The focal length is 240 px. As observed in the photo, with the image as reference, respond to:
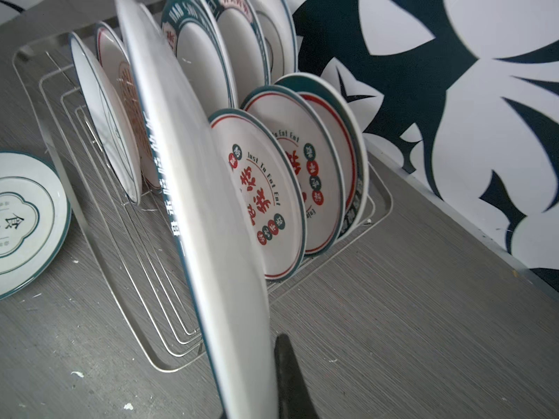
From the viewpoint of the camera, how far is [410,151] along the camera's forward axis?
437 mm

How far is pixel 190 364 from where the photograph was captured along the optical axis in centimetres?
31.0

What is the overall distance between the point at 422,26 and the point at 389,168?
0.215m

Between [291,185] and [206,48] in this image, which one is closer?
[291,185]

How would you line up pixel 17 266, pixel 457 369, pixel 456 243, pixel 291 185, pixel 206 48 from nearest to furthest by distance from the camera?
pixel 291 185, pixel 206 48, pixel 17 266, pixel 457 369, pixel 456 243

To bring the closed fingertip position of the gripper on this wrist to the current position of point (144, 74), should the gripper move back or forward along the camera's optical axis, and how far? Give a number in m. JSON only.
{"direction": "back", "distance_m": 0.028}

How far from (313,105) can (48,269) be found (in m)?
0.405

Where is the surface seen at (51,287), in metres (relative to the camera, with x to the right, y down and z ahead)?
(-0.314, 0.100, 0.308)

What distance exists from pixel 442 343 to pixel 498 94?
0.337 m

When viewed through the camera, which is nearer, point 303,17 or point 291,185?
point 291,185

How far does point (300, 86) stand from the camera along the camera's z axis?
0.244 meters

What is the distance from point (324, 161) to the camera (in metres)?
0.233

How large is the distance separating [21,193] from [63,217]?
0.233 feet

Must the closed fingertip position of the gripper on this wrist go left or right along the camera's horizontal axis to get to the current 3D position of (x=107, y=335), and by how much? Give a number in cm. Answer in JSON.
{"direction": "left", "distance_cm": 22.6}

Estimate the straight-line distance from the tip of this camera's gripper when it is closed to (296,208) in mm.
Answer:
146

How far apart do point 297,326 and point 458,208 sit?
0.370m

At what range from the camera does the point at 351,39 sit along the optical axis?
37.0cm

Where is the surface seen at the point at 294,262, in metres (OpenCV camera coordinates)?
(0.015, 0.053, 0.250)

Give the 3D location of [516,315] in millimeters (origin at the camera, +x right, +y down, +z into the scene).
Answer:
(391, 164, 404)

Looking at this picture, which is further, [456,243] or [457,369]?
[456,243]

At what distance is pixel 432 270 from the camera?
15.85 inches

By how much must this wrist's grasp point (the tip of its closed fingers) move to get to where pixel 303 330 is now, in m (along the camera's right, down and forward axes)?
(0.039, 0.115, 0.250)

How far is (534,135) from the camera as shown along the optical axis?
1.042ft

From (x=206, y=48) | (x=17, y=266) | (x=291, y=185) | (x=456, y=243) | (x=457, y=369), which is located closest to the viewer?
(x=291, y=185)

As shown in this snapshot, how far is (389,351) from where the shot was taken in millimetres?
356

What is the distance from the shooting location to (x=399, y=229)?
0.414 metres

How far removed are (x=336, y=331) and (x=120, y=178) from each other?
0.377 metres
